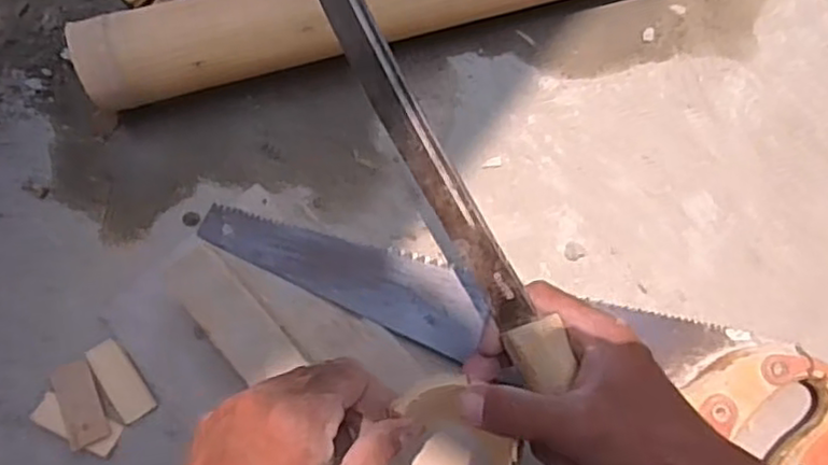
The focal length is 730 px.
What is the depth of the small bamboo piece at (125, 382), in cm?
52.2
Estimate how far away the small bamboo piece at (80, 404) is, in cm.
51.3
